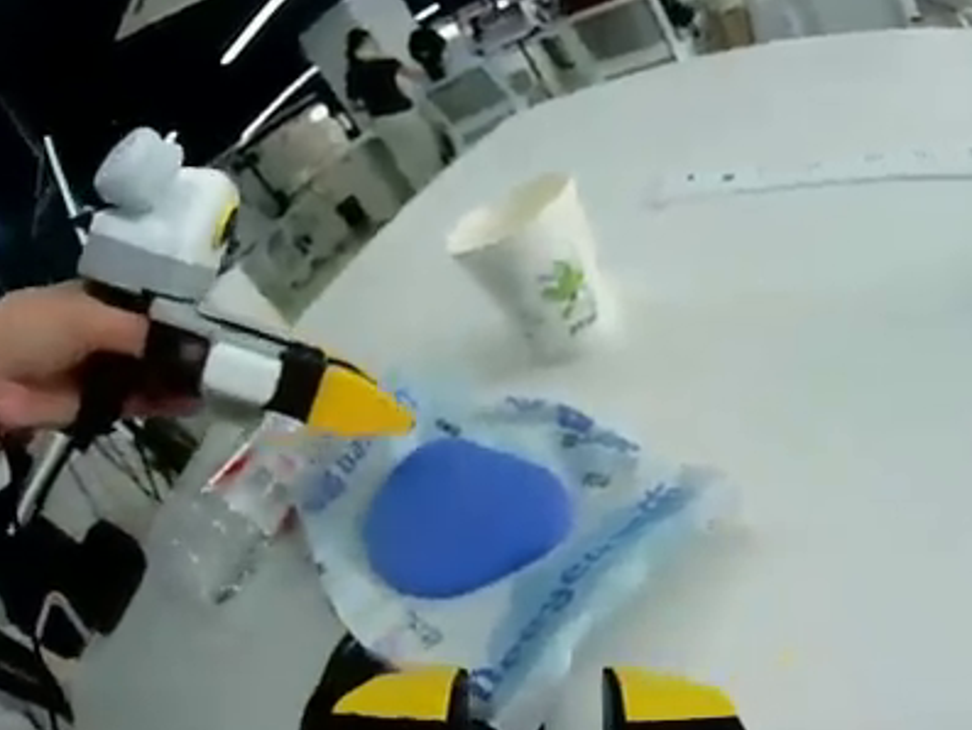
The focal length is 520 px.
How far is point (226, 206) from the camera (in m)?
0.20
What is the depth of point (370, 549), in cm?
21.5
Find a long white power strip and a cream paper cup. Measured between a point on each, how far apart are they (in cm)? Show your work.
Long white power strip: at (752, 180), depth ≈ 31.0 cm
Cream paper cup: at (530, 253), depth ≈ 22.3 cm
Offset across the image ≈ 18.8 cm
Depth offset = 31.0 − 22.3 = 8.7 cm
Distance = √(offset across the image² + depth offset²) = √(18.8² + 8.7²) = 20.7 cm
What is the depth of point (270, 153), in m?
4.33
